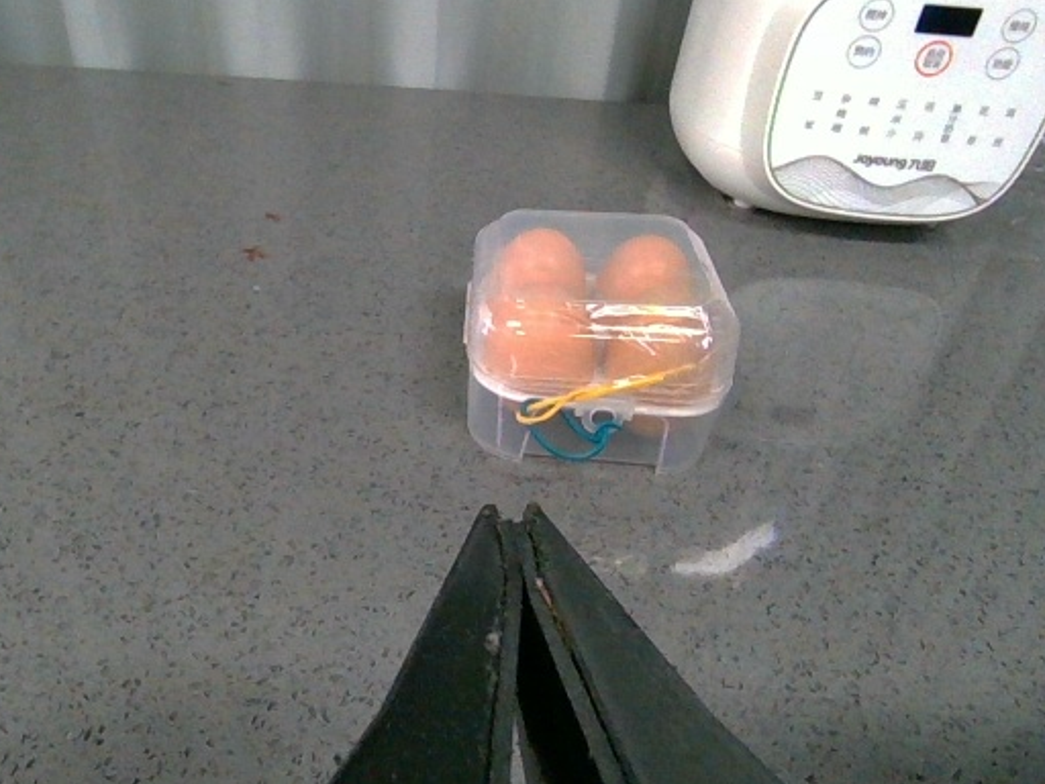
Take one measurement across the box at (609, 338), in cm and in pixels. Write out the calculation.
Real size ~ 9.8 cm
Endpoints: (466, 328), (735, 347)
Size in pixels = sqrt((735 - 466)**2 + (347 - 328)**2) = 270 px
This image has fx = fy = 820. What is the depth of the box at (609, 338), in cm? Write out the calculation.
Depth = focal length * real size / size in pixels = 820 * 9.8 / 270 = 29.8 cm
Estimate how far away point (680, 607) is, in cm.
26.1
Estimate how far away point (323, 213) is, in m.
0.50
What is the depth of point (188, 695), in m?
0.23
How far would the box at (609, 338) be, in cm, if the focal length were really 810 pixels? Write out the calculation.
Depth = focal length * real size / size in pixels = 810 * 9.8 / 270 = 29.4 cm
